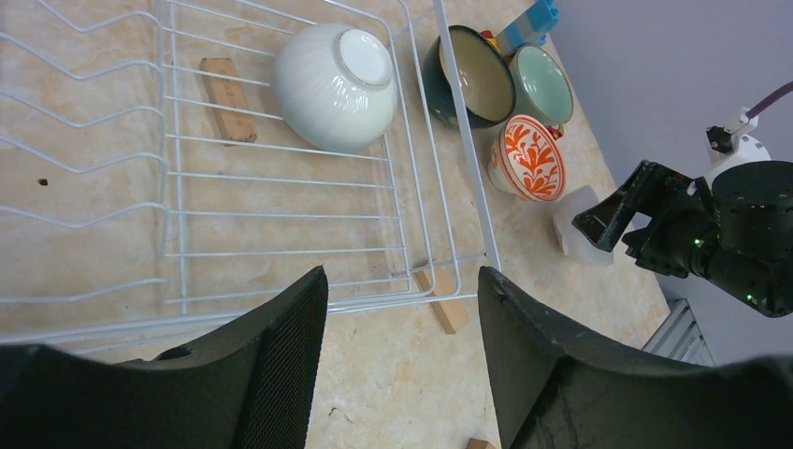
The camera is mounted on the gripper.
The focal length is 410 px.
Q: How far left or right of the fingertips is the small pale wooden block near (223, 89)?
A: Left 0.151 m
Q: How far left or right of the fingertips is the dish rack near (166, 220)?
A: Left 0.174 m
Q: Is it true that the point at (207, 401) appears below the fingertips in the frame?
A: Yes
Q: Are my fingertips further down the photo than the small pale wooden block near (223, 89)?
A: Yes
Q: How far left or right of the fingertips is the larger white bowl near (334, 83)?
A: Left 0.056 m
